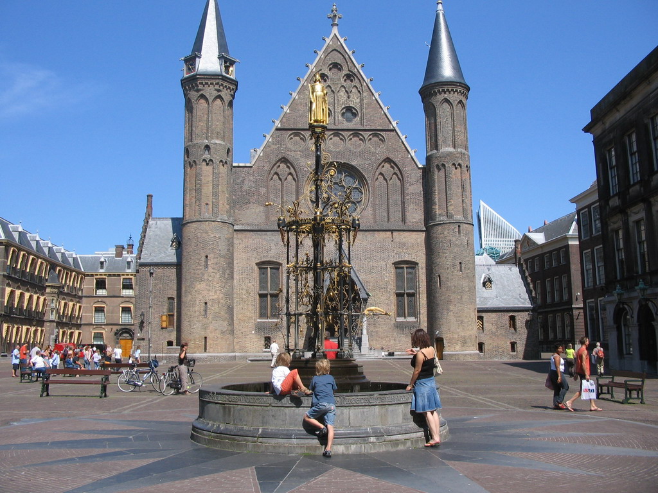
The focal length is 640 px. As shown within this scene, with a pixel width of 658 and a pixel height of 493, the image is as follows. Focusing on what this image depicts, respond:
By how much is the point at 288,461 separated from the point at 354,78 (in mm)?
37727

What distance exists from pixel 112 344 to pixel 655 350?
210 feet

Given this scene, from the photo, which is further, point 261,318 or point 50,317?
point 50,317

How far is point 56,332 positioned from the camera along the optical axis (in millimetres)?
65812

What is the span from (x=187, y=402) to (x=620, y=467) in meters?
11.5

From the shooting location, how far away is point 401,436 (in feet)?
30.3

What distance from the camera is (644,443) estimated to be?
31.5 ft

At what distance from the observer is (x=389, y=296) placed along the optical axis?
40625 mm

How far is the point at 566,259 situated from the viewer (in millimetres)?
55812

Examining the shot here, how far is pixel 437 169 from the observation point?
1612 inches

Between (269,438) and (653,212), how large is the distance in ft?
68.7

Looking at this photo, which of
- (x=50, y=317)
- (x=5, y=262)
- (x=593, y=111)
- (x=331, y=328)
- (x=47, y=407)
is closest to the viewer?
(x=47, y=407)

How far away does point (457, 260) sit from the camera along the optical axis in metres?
39.9

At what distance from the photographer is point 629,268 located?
88.1 ft

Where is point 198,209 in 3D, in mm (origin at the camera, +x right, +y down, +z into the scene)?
(-7947, -2257, 39125)

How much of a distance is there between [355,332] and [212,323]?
8.59 m

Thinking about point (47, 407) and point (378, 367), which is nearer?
point (47, 407)

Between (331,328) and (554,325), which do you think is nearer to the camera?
(331,328)

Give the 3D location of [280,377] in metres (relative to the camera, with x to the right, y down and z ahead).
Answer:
(-0.71, 1.92, 9.41)

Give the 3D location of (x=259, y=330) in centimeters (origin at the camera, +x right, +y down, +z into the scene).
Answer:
(-433, 521, 3978)

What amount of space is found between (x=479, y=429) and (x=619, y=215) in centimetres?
1993

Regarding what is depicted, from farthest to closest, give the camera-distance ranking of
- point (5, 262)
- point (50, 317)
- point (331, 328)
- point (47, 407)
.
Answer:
point (50, 317) → point (5, 262) → point (331, 328) → point (47, 407)

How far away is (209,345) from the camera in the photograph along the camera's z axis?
124 ft
